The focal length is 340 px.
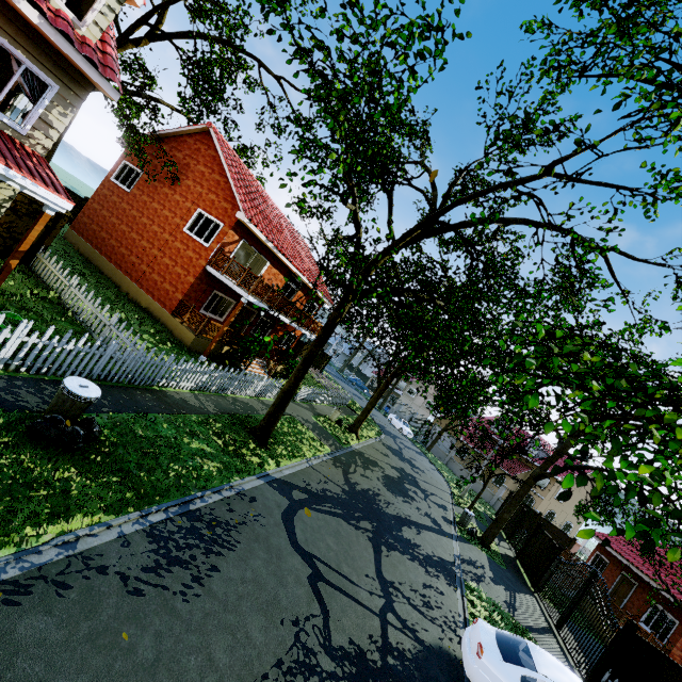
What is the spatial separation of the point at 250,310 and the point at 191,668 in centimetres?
1946

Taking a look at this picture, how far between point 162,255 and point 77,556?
51.6 feet

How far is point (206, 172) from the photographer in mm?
17891

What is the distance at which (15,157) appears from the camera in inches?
279

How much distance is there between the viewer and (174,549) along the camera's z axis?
5.95m

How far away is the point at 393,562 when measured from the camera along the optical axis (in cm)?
1062

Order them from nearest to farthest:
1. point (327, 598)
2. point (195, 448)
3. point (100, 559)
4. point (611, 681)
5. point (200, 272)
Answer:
1. point (100, 559)
2. point (327, 598)
3. point (195, 448)
4. point (611, 681)
5. point (200, 272)

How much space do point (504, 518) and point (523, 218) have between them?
15.8 metres

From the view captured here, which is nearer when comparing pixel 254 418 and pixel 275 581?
pixel 275 581

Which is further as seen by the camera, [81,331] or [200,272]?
[200,272]

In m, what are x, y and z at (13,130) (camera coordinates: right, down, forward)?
(-7.48, -4.80, 7.78)

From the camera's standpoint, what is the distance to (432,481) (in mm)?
26578

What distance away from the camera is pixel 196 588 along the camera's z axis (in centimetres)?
554

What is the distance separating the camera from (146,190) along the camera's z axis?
18891 millimetres

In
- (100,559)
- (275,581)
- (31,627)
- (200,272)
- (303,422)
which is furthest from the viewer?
(303,422)

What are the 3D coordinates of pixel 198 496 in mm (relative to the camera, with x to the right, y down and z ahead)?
(-3153, 3437, 7559)

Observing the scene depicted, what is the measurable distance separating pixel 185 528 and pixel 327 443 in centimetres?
1138

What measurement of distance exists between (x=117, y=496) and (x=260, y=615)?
10.7ft

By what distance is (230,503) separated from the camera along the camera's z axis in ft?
26.7

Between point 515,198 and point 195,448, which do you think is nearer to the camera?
point 515,198

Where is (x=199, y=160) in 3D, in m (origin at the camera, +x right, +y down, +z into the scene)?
(-7.54, -9.64, 18.20)

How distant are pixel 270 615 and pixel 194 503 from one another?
8.85 ft

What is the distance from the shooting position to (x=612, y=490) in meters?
3.19
